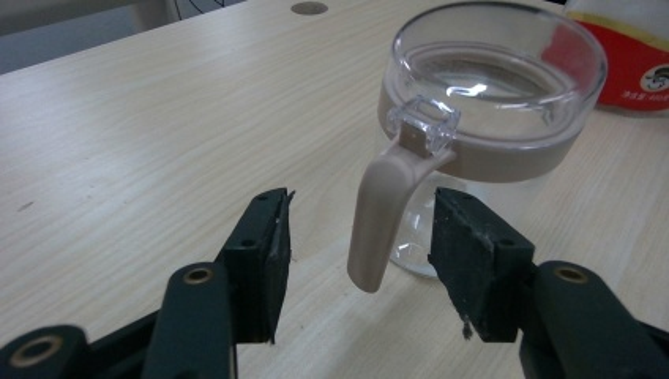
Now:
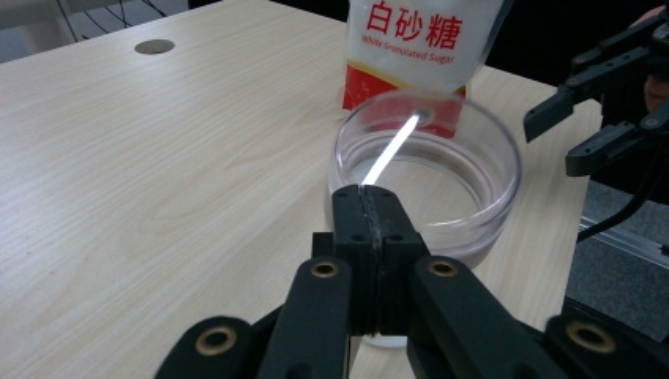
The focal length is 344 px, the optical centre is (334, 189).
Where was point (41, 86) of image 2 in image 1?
[216, 42]
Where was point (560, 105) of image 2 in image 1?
moved
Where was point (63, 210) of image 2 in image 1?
[280, 157]
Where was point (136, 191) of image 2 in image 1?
[344, 143]
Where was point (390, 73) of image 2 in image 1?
[638, 24]
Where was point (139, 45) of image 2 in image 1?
[294, 6]
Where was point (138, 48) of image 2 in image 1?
[293, 8]
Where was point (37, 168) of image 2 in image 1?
[240, 116]
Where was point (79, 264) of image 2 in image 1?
[315, 209]
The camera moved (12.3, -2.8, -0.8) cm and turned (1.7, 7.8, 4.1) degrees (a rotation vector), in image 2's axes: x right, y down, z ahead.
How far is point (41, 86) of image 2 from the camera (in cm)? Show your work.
In image 1: (216, 42)
Lens distortion: small
Without the rotation = (216, 42) rotated by (-1.7, -7.8, -4.1) degrees = (152, 56)
Shift in x = 152 - 41 = 111 px
Pixels from centre = 152 - 334 = -182 px
Depth = (focal length * move right - pixels from centre * move ahead) / shift = (344 * 12.3 - (-182) * (-0.8)) / 111 = (4231.2 - 145.6) / 111 = 4085.6 / 111 = 36.8 cm
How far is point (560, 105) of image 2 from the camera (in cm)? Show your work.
In image 1: it moved, so can't triangulate
Estimated depth: about 24.6 cm
